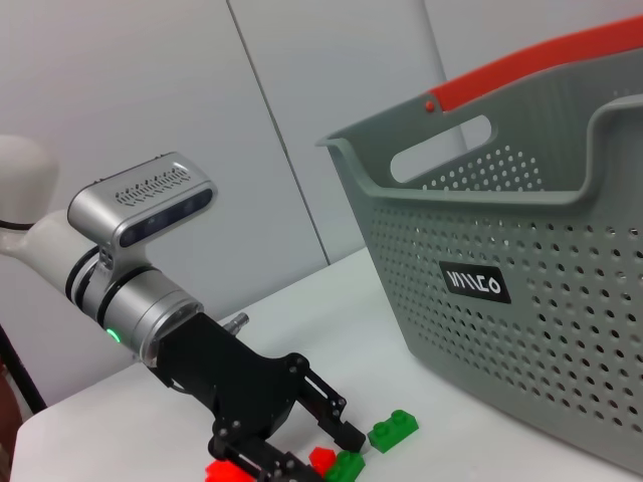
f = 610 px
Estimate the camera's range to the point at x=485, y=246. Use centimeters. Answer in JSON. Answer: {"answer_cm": 32.2}
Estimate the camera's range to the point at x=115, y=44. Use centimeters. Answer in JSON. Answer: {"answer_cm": 70.0}
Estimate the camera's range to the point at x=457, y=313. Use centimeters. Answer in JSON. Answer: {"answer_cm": 38.2}
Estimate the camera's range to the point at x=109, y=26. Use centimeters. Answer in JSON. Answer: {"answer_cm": 69.5}
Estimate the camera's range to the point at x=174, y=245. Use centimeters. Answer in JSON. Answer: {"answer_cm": 76.0}
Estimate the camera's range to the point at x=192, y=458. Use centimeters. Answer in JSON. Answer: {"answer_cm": 48.9}
